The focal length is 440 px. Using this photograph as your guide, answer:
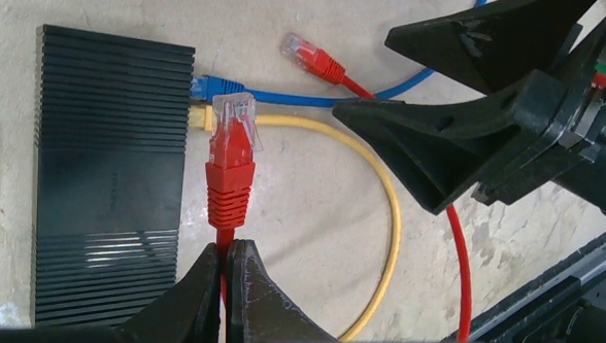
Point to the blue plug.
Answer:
(220,88)

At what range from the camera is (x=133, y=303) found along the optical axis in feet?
0.680

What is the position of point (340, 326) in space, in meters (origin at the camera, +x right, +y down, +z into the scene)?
(0.027, 0.116, 0.335)

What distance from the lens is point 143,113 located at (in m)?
0.194

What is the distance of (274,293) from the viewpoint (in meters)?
0.097

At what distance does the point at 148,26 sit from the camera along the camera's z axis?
21.3 cm

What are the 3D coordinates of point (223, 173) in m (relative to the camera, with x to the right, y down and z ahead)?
(-0.023, 0.001, 0.128)

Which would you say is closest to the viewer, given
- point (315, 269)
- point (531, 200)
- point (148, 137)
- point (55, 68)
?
point (55, 68)

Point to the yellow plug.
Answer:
(201, 116)

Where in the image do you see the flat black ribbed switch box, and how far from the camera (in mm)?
(108,180), 190 mm

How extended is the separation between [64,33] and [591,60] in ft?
0.641

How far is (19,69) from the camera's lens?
0.602 ft

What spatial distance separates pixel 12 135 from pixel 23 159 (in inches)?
0.46

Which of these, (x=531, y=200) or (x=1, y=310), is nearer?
(x=1, y=310)

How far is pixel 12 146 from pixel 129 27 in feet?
0.257

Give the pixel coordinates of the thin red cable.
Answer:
(462, 261)

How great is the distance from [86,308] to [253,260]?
0.118 meters

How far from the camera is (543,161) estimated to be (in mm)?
184

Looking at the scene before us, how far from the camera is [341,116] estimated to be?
25.0 cm

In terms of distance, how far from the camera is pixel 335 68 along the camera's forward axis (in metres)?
0.272

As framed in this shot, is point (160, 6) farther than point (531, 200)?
No
